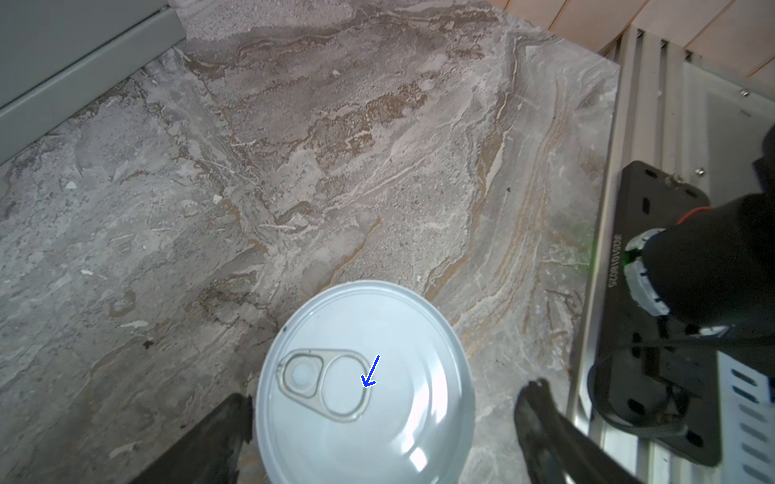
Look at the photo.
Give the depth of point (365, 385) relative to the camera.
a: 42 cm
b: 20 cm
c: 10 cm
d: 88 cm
c
